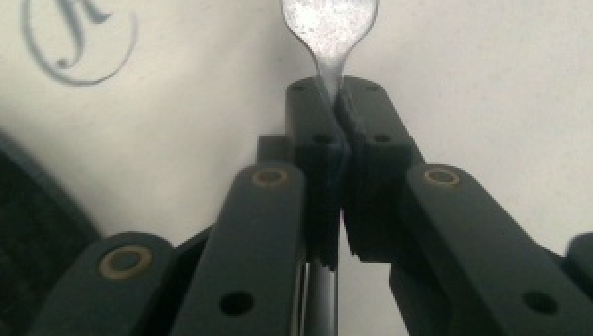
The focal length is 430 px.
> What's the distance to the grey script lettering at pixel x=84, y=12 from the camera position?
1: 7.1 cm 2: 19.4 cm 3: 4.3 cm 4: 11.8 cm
4: 11.8 cm
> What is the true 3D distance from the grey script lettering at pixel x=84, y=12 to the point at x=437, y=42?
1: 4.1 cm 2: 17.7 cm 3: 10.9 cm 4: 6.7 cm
3: 10.9 cm
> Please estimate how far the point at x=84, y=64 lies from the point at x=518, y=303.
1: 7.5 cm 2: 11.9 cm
2: 11.9 cm
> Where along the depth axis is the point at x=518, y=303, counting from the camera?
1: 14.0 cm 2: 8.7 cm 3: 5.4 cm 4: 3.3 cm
3: 5.4 cm
